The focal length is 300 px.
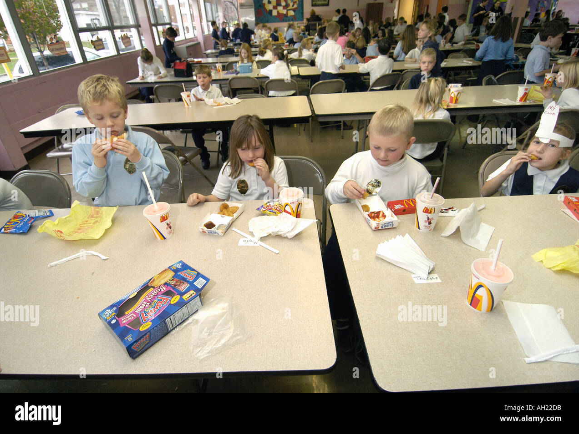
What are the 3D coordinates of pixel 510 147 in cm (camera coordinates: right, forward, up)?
(247, 332, 78)

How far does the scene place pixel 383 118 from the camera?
140 cm

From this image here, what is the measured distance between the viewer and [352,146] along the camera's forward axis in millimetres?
4191

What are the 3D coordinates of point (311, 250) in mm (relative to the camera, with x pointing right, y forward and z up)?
(83, 1134, -130)

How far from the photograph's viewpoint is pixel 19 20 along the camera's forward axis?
162 inches

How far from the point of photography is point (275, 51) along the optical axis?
15.4ft

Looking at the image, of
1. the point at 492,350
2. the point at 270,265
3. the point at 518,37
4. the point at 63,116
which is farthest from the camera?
the point at 518,37

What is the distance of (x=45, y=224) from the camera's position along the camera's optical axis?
1253mm

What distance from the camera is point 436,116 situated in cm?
255

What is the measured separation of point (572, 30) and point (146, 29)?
12044mm

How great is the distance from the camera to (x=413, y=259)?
1.01 m

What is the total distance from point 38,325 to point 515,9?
10307mm

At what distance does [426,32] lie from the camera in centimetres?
416

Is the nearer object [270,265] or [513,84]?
[270,265]

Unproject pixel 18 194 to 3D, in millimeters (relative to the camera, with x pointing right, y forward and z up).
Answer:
(-1441, 1566, 123)

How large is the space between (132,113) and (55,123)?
0.74m

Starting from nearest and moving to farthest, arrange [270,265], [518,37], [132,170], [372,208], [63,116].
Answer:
[270,265] < [372,208] < [132,170] < [63,116] < [518,37]

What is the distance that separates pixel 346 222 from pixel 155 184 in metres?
1.07

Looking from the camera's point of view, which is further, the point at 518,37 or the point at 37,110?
the point at 518,37

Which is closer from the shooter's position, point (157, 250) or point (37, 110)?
point (157, 250)

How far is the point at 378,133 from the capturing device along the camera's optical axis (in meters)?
1.40

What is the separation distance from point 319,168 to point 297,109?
155cm

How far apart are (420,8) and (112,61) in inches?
507
